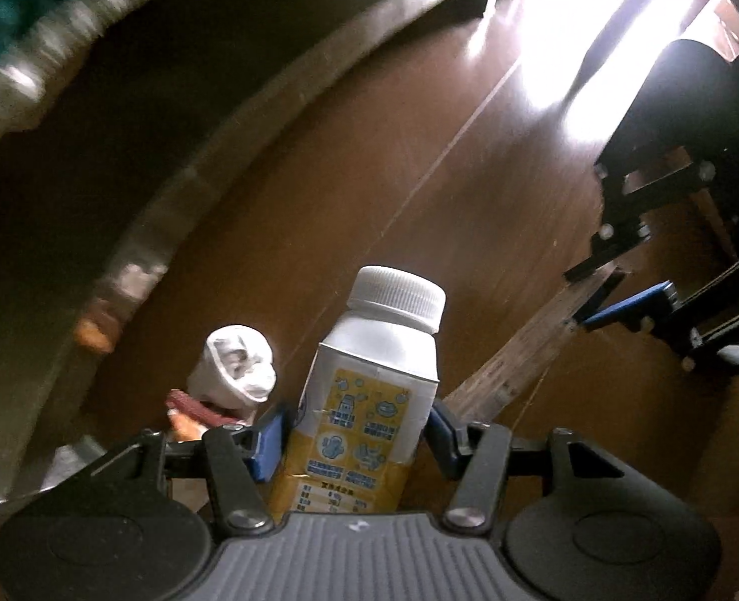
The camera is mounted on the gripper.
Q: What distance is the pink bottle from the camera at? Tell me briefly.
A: I can't spot any pink bottle.
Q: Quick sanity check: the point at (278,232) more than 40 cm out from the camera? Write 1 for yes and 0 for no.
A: 0
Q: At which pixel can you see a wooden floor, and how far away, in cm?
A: (412,150), 25.7 cm
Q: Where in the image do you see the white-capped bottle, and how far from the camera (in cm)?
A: (377,386), 10.5 cm
